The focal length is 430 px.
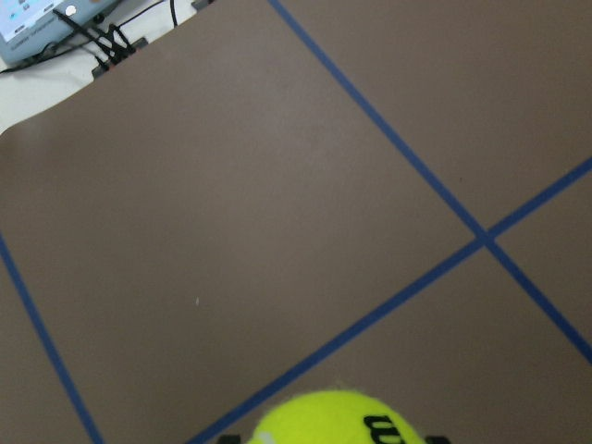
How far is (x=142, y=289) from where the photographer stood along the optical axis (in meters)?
0.42

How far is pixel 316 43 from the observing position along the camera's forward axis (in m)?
0.46

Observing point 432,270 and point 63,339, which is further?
point 63,339

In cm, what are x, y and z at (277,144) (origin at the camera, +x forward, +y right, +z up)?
(43.8, -1.9, 7.8)

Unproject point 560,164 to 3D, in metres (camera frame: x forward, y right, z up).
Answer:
(0.391, 0.243, 0.052)

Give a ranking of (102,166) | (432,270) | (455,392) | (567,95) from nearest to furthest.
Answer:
1. (455,392)
2. (432,270)
3. (567,95)
4. (102,166)

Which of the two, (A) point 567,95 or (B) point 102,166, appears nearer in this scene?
(A) point 567,95

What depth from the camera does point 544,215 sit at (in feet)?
1.25

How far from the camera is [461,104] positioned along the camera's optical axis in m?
0.42

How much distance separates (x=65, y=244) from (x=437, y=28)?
45.0 cm

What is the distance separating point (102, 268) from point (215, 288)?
121 millimetres

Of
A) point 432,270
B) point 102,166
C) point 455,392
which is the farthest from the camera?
point 102,166

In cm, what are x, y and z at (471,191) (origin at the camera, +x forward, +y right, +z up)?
(39.6, 16.3, 2.6)

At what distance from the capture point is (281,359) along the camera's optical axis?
1.246 ft

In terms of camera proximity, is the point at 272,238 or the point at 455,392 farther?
the point at 272,238

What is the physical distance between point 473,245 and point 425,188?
68mm

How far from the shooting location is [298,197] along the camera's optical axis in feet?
1.37

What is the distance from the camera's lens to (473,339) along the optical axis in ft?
1.19

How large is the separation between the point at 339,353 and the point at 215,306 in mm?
122

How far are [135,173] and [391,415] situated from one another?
15.27 inches

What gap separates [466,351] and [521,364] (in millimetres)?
44

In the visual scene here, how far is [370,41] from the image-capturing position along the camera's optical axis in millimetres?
455

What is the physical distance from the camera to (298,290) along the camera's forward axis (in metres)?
0.39
